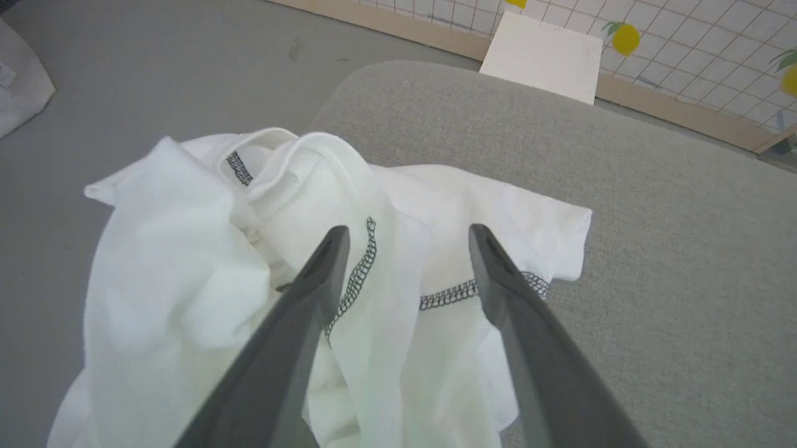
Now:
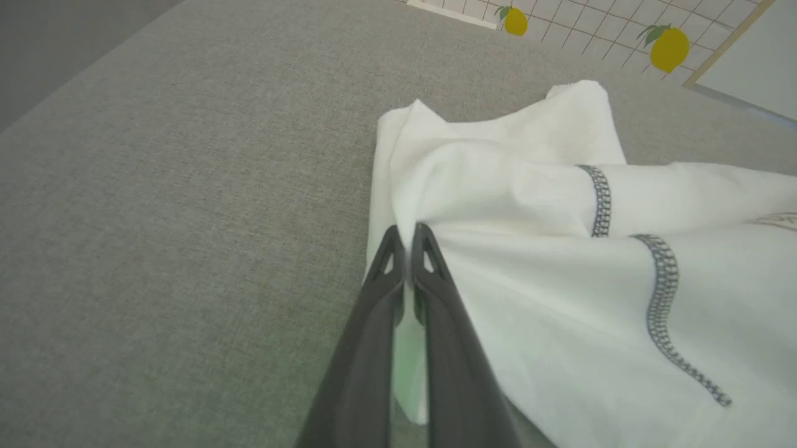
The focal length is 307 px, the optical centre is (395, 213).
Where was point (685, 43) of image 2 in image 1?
out of view
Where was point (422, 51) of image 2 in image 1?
[592, 199]
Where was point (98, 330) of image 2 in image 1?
out of view
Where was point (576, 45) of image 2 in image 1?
[695, 65]
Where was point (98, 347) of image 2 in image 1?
out of view
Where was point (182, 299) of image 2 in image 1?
out of view
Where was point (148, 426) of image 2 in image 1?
out of view
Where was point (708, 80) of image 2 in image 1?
out of view
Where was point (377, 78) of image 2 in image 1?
hidden
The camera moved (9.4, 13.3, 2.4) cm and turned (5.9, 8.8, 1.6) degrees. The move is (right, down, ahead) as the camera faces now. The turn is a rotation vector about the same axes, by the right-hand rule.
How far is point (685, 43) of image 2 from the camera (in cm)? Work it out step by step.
Same point in image 1: out of view, so can't triangulate
Depth ≈ 61.5 cm
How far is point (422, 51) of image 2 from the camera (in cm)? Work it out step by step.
Same point in image 1: (592, 199)
Lens distortion: small
With the camera's turn undone = (592, 199) rotated by (-5.9, -8.8, -1.6) degrees = (531, 226)
Parallax in y = 226 - 51 = 175 px
Pixels from centre = 226 - 213 = 13 px
Depth = (focal length * move down - pixels from centre * move ahead) / parallax = (307 * 13.3 - 13 * 2.4) / 175 = (4083.1 - 31.2) / 175 = 4051.9 / 175 = 23.2 cm
